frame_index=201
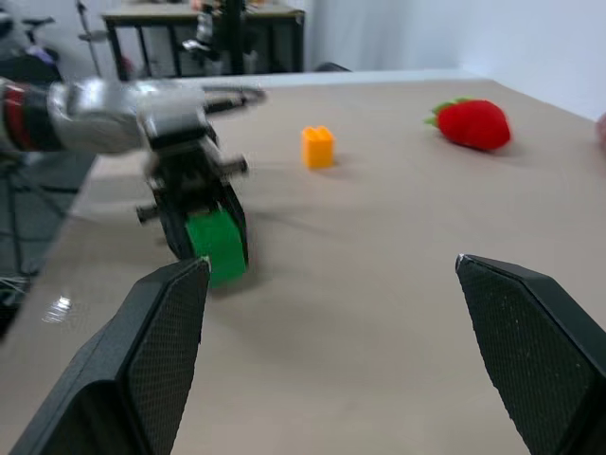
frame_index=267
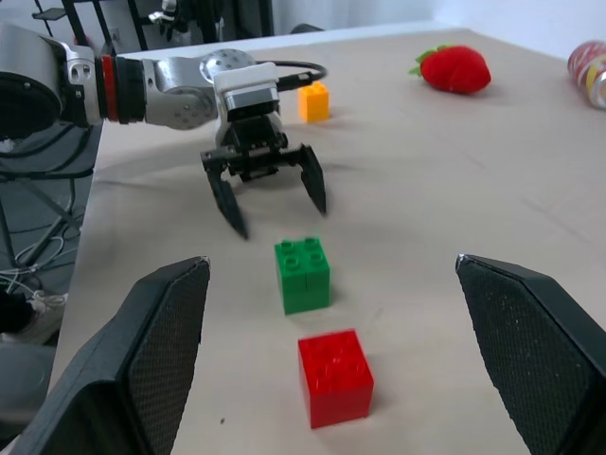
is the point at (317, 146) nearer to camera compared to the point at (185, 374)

No

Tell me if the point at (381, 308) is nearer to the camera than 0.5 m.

Yes

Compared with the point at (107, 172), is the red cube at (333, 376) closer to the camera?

Yes

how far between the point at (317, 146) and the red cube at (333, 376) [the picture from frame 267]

Looks like 0.299 m.

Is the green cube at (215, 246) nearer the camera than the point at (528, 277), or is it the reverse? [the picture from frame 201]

It looks like the point at (528, 277) is nearer.

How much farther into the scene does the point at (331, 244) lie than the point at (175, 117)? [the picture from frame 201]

Something like 0.057 m.

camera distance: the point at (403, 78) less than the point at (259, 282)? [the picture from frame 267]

No

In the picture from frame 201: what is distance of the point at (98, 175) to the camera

That's 0.430 m.

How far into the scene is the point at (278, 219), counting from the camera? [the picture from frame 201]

The point at (278, 219) sits about 0.352 m away.

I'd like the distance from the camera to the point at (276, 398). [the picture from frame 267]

Approximately 0.194 m.

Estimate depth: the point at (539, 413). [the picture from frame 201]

I'd say 0.069 m.

